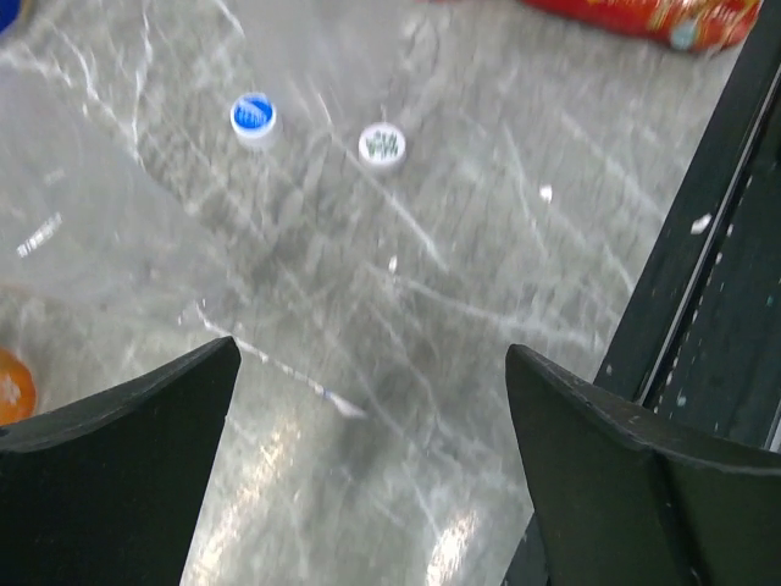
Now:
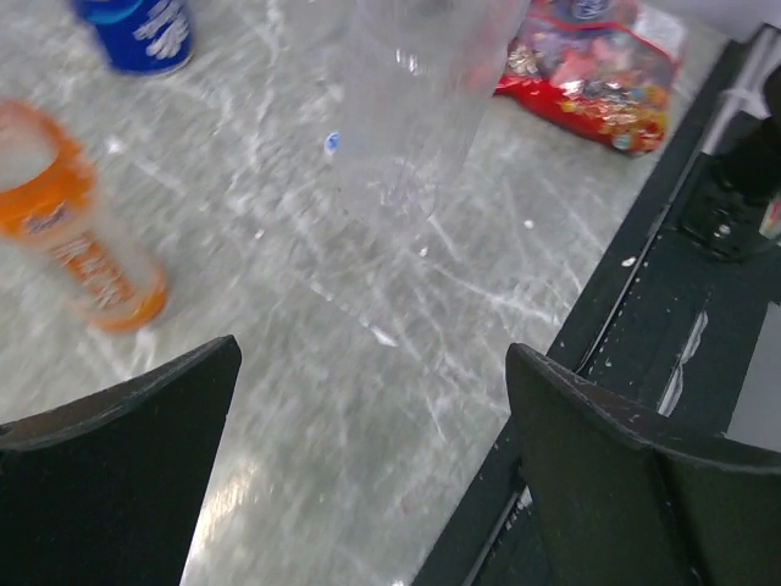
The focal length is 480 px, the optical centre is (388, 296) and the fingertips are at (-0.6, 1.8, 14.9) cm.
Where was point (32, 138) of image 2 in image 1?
out of view
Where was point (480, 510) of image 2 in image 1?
out of view
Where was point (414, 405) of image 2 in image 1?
[399, 504]
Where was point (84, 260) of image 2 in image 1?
out of view
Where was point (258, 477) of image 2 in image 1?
out of view
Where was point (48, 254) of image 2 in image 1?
out of view
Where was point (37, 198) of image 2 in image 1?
out of view
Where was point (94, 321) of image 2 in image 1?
out of view
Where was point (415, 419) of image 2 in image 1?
[403, 523]
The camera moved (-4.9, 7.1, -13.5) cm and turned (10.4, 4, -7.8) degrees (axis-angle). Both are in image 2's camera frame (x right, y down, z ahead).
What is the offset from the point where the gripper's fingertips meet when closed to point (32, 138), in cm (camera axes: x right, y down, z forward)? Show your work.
In image 1: out of view, so can't triangulate
Depth ~ 20.8 cm
Right of the camera ~ -15.7 cm
Down from the camera ~ -6.9 cm
From the fingertips = (right, down, depth) - fingertips = (-15.7, -6.9, 20.8) - (-0.6, 1.8, 14.9) = (-15.1, -8.7, 5.9) cm
Between the fingers? no
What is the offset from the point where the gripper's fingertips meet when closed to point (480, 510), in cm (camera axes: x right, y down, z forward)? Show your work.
In image 1: out of view, so can't triangulate
Depth ~ 34.2 cm
Right of the camera ~ 6.6 cm
Down from the camera ~ 15.5 cm
From the fingertips = (right, down, depth) - fingertips = (6.6, 15.5, 34.2) - (-0.6, 1.8, 14.9) = (7.2, 13.7, 19.3) cm
Between the fingers? no
